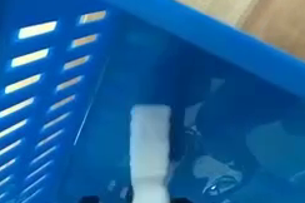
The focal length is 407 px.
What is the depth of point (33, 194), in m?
0.147
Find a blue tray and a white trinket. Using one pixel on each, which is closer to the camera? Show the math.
Blue tray: at (33, 78), depth ≈ 10.4 cm
White trinket: at (148, 161), depth ≈ 12.6 cm
Compare the depths: 10.4 < 12.6
Answer: blue tray
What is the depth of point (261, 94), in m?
0.118
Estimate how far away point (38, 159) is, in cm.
13.2
